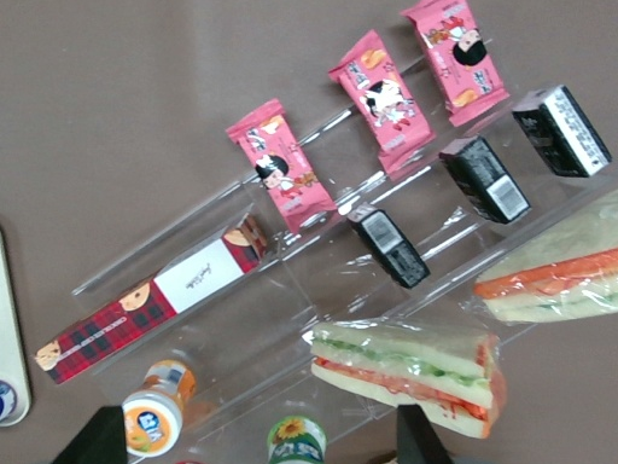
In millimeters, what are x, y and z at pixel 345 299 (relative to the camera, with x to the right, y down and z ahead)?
(42, 78, 537)

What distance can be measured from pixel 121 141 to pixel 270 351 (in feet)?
0.96

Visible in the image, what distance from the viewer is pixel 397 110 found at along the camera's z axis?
443 millimetres

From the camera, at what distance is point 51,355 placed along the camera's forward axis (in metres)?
0.43

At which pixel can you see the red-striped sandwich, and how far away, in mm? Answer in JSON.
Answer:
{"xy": [406, 366], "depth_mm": 319}

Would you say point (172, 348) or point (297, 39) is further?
point (172, 348)

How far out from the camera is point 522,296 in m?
0.35

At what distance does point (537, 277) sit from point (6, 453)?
2.130 feet

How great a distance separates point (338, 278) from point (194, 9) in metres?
0.33

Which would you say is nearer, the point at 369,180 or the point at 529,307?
the point at 529,307

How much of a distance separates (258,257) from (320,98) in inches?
7.62

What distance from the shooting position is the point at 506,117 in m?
0.50

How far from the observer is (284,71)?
0.50 m

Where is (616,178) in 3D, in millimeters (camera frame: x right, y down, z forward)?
(246, -43, 379)

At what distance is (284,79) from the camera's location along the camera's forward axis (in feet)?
1.66

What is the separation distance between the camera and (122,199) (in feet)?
1.71

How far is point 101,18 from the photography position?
0.49m

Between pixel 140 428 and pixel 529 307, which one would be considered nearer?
pixel 529 307
